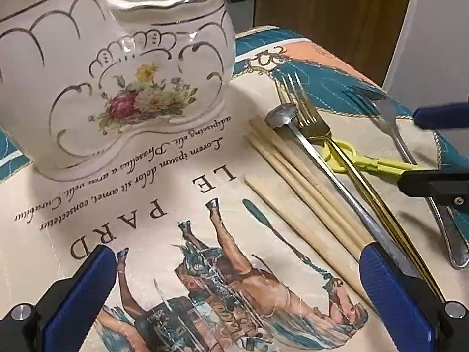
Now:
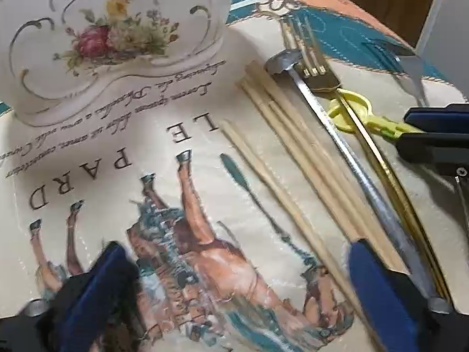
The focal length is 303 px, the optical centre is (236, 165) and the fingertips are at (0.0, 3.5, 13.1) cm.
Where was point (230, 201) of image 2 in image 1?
[257, 237]
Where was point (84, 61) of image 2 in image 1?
[113, 121]
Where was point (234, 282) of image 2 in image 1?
[273, 300]
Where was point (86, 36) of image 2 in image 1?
[117, 99]
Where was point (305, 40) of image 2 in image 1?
[296, 94]
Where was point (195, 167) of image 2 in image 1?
[224, 212]
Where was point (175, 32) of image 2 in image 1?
[193, 96]
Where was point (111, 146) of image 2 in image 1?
[144, 198]
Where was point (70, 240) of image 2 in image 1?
[122, 283]
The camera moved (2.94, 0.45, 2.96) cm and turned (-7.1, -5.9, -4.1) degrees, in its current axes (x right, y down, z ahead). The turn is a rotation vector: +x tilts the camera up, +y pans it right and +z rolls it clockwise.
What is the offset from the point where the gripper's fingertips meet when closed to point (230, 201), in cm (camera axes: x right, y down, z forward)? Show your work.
Match in image 1: (257, 237)
Lens distortion: small
With the camera's turn undone = (257, 237) rotated by (7.1, 5.9, 4.1) degrees = (284, 201)
Shift in x = 284 - 230 = 54 px
Pixels from centre = 284 - 236 = 48 px
Depth = (focal length * move right - pixels from centre * move ahead) / shift = (303 * 2.94 - 48 * 2.96) / 54 = (890.82 - 142.08) / 54 = 748.74 / 54 = 13.9 cm
Right of the camera = (x - centre x) * depth / focal length = (230 - 236) * 13.9 / 303 = -0.3 cm
Down from the camera = (y - centre y) * depth / focal length = (201 - 165) * 13.9 / 303 = 1.7 cm
Offset = (right, down, depth) - fingertips = (-0.3, 1.7, 13.9) - (0.0, 3.5, 13.1) = (-0.3, -1.8, 0.8) cm
Between the fingers? maybe
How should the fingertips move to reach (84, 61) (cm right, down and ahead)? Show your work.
Match in image 1: (113, 121)
Lens distortion: too large to triangulate
Depth by eye: about 14.3 cm
Right of the camera: about -8.3 cm
Down from the camera: about -5.7 cm
Offset = (right, down, depth) - fingertips = (-8.3, -5.7, 14.3) - (0.0, 3.5, 13.1) = (-8.3, -9.2, 1.2) cm
Between the fingers? no
